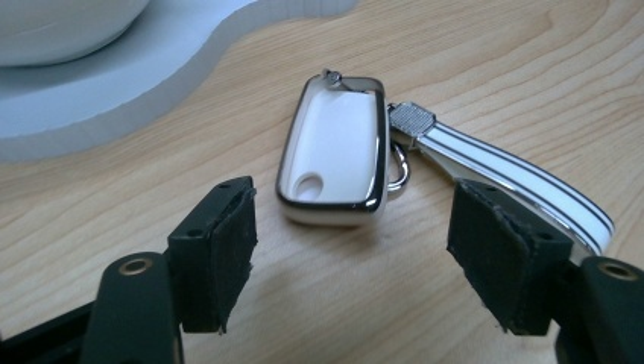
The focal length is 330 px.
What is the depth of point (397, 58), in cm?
18.0
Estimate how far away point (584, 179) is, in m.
0.139
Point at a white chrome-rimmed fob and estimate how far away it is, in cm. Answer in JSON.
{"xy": [331, 185], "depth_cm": 12.0}
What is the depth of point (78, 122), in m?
0.137
